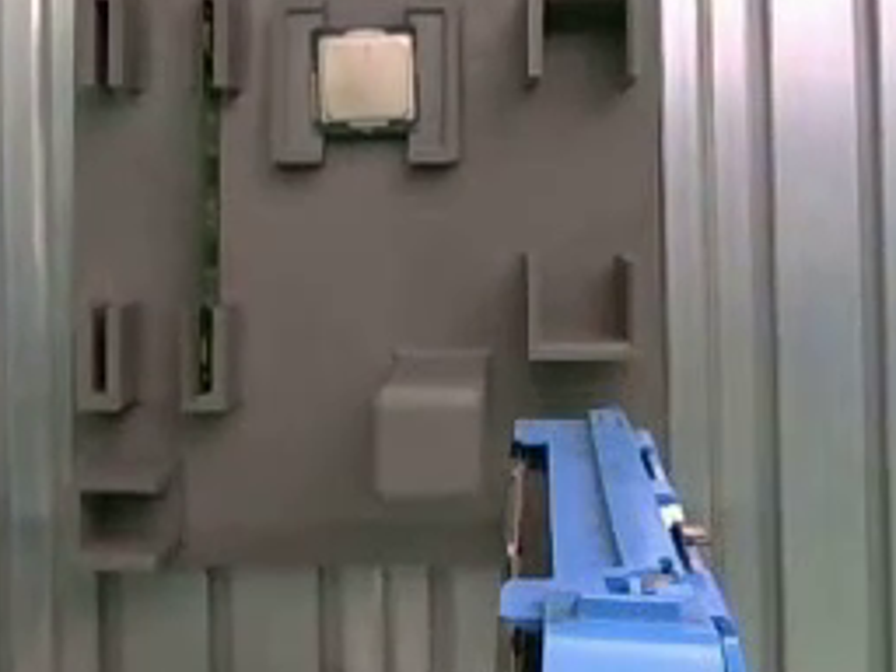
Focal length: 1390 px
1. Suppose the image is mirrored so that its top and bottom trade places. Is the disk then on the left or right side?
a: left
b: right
b
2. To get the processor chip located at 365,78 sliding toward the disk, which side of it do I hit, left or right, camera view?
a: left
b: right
a
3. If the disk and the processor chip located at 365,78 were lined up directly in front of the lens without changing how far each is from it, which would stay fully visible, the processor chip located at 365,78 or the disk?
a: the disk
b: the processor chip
a
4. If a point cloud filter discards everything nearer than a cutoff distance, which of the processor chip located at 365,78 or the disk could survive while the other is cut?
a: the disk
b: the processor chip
b
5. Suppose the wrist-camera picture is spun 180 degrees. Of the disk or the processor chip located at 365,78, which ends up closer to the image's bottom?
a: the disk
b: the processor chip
b
